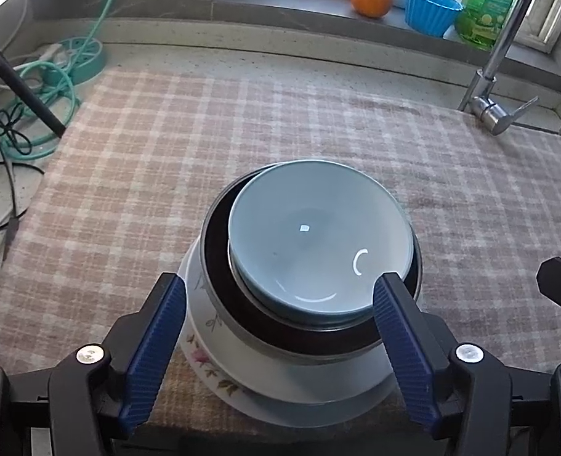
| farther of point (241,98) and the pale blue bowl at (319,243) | point (241,98) |
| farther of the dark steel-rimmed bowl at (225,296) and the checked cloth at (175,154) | the checked cloth |
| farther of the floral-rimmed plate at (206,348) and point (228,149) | point (228,149) |
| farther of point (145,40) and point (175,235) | point (145,40) |
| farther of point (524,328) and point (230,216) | point (524,328) |
